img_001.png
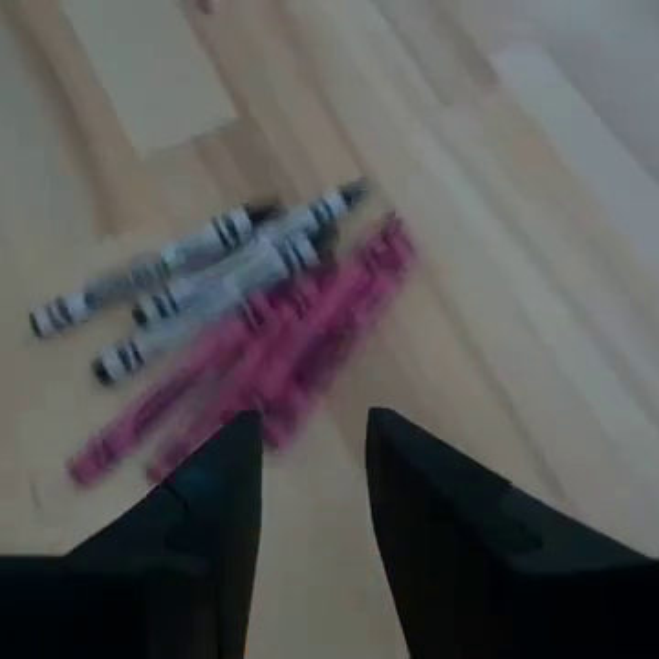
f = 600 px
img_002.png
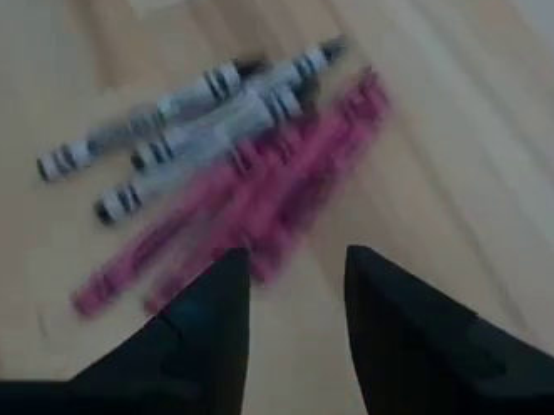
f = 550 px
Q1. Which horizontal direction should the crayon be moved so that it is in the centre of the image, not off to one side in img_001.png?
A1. right

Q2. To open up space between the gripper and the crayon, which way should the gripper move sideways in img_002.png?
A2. right

